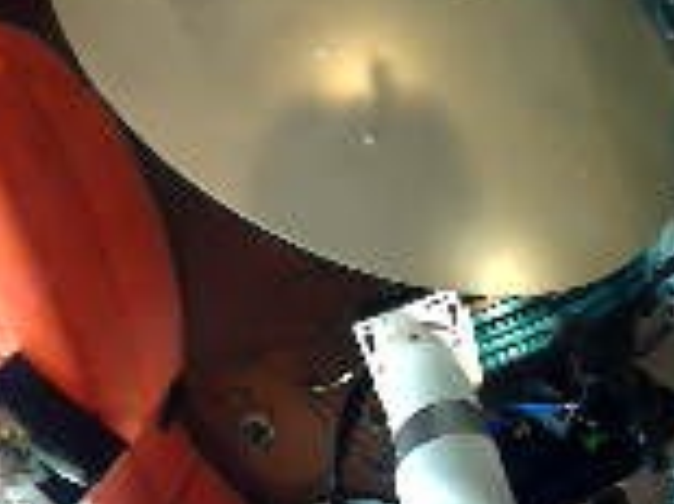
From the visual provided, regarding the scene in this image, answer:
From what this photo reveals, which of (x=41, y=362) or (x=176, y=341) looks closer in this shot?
(x=41, y=362)

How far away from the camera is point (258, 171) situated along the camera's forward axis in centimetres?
29.1

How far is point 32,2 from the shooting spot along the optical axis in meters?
0.757

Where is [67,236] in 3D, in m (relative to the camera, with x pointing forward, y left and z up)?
(0.537, 0.568, 0.042)

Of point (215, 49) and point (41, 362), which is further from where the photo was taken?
point (41, 362)

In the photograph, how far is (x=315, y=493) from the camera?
4.662 ft

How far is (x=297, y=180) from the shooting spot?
0.294 m

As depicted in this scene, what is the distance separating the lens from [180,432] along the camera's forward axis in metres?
1.240

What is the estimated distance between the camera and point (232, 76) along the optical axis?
26.5cm

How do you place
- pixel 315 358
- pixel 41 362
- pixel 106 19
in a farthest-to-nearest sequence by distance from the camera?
pixel 315 358
pixel 41 362
pixel 106 19

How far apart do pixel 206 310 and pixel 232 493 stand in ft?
3.527

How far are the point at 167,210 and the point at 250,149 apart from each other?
872 millimetres

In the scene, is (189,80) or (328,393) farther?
(328,393)

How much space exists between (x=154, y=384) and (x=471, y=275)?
3.079 ft

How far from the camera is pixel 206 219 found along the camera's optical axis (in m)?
1.019

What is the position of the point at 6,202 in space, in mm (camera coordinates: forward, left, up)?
(403, 616, 116)

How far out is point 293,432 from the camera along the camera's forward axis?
4.242 ft

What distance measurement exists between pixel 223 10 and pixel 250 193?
173mm

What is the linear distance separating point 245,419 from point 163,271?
765mm

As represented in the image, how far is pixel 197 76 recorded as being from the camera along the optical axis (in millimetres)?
262

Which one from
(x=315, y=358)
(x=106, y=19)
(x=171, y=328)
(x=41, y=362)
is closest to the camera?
(x=106, y=19)

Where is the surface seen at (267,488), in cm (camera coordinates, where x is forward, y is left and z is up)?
(142.3, 24.1, -120.1)

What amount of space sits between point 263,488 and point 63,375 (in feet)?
4.391
